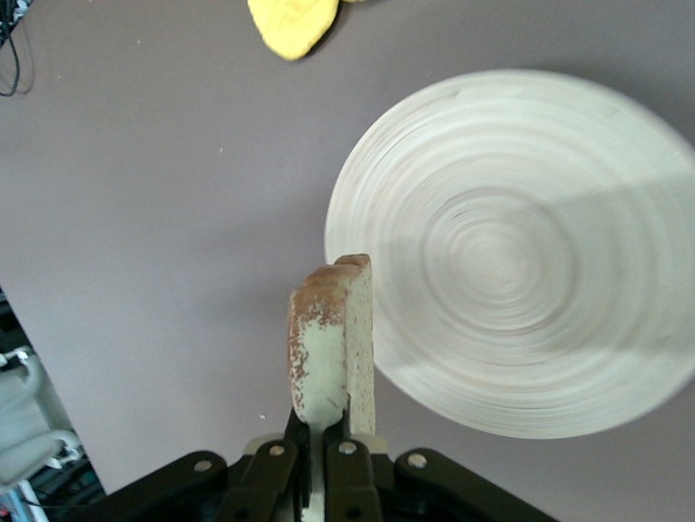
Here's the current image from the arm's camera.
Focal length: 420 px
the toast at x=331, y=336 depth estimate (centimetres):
13
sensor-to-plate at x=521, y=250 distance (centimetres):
34
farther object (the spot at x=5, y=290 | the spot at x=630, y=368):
spot at x=5, y=290
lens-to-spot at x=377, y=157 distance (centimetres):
36
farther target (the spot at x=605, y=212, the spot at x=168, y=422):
spot at x=168, y=422
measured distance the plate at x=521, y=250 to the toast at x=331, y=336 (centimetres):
25
